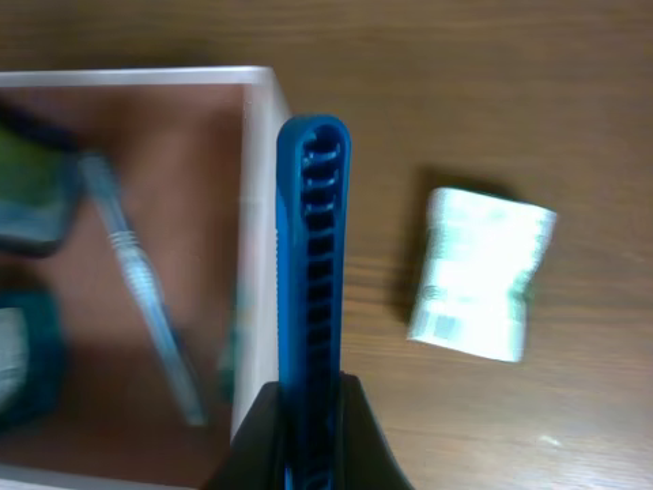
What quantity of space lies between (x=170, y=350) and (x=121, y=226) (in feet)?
0.290

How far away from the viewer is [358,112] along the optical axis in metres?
0.282

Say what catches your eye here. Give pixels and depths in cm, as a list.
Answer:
- green-and-white packet (482, 274): 23.9 cm
- blue comb (312, 245): 7.8 cm

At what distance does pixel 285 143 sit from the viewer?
0.071m

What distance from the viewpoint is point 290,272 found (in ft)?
0.253

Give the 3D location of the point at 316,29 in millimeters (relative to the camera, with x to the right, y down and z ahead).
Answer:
(-7, -141, 288)

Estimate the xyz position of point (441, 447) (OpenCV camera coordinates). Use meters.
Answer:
(0.067, 0.119, 0.264)

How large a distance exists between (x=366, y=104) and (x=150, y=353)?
0.212 m

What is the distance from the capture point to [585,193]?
0.880ft

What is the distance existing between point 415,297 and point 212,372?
5.29 inches

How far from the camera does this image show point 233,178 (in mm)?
282

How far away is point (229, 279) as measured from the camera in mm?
278

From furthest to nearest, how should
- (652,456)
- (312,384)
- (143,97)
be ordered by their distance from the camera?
(652,456) > (143,97) > (312,384)

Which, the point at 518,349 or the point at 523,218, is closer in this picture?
the point at 523,218

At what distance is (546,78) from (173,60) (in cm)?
23.8

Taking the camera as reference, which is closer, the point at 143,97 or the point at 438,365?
the point at 143,97

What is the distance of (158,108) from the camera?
246 millimetres

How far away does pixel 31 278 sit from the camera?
285 millimetres
